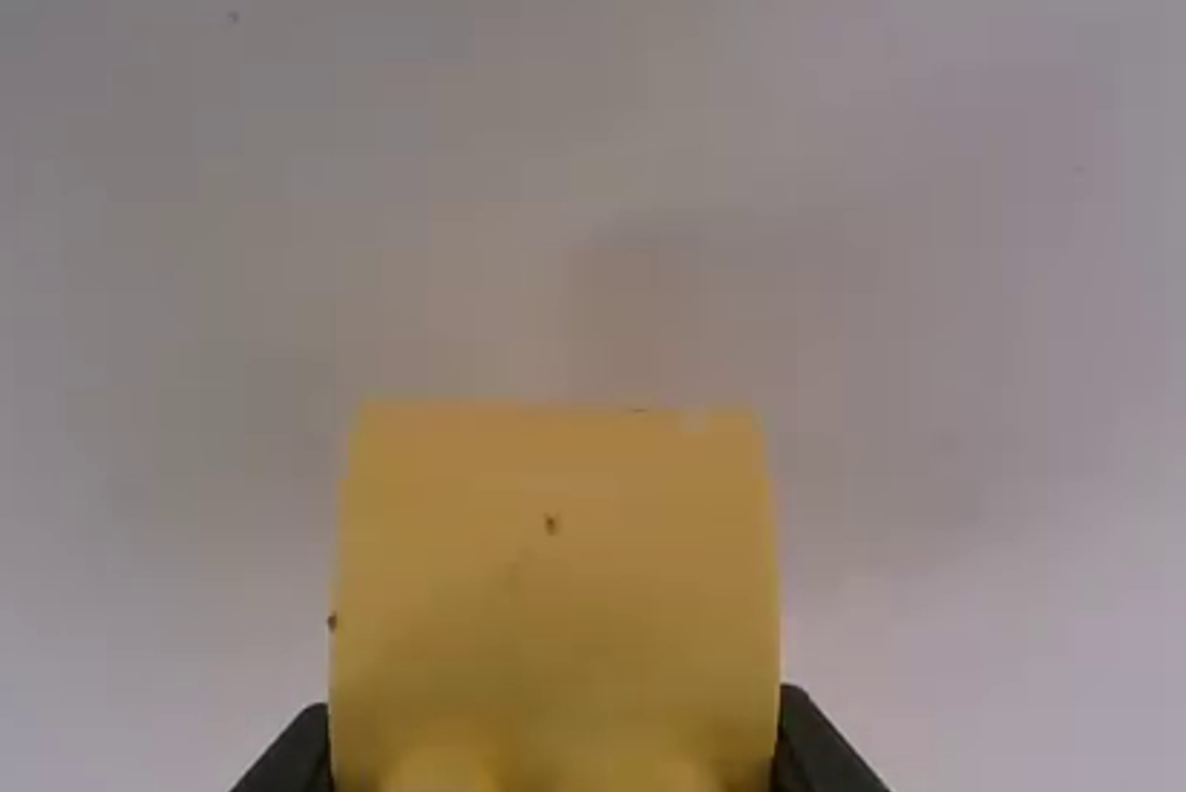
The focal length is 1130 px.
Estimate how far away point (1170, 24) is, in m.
0.11
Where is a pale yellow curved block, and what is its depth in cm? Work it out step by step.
Pixel: (557, 620)
Endpoints: (332, 718), (775, 718)
Span in pixels = 775 - 332 = 443 px
True span ≈ 3.2 cm
Distance from the camera = focal length · true span / span in pixels = 1130 · 3.2 / 443 = 8.2 cm
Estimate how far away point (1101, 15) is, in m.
0.10
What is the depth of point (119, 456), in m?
0.12
